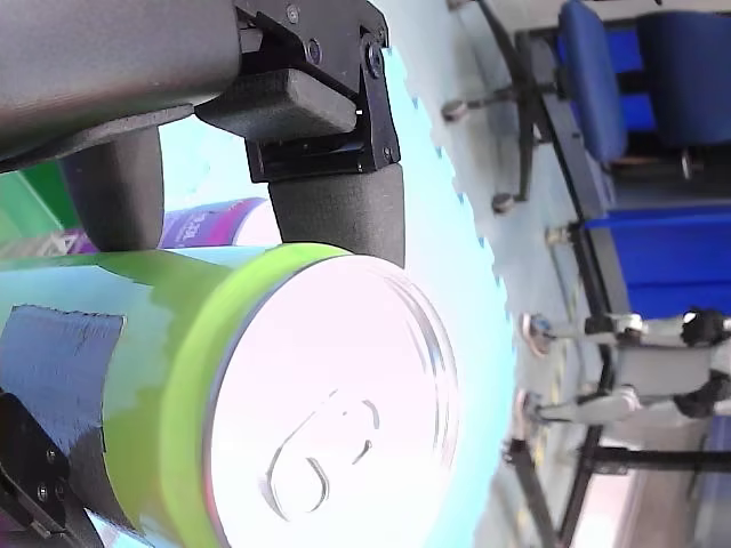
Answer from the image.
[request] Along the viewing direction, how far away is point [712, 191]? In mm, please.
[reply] Looks like 2465 mm.
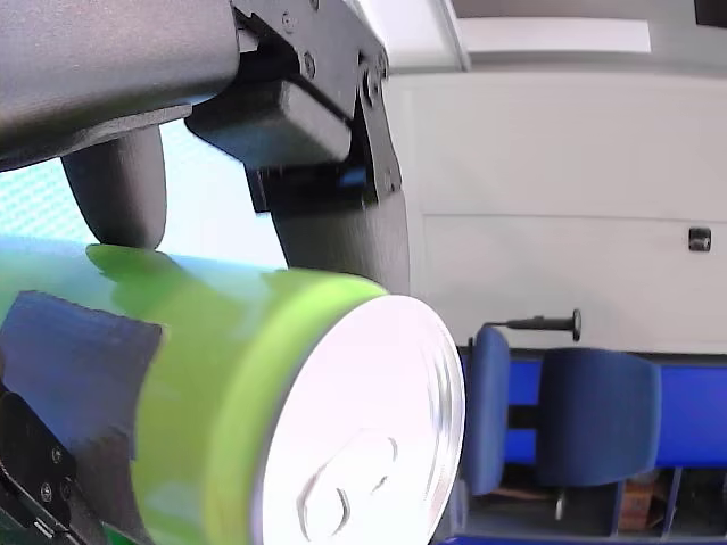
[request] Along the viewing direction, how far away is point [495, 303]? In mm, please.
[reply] Looks like 2414 mm.
